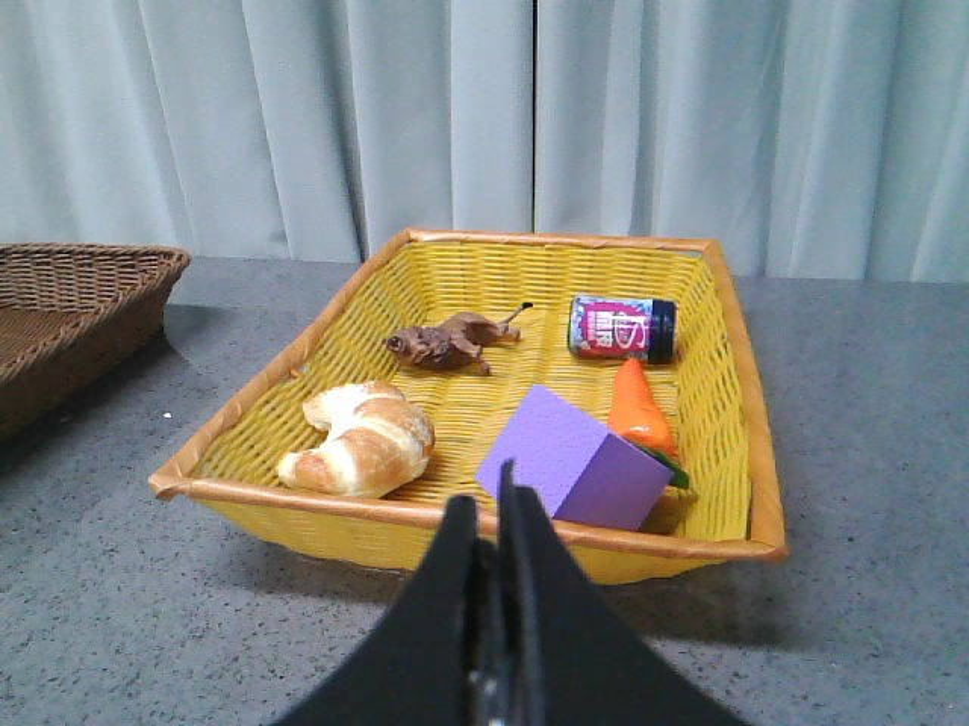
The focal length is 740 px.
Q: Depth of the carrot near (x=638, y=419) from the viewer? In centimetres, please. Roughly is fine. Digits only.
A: 43
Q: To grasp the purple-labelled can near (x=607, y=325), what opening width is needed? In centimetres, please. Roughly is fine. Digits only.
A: 4
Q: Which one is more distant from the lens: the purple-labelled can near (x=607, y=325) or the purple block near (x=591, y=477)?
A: purple-labelled can
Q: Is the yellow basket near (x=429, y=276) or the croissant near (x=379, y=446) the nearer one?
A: croissant
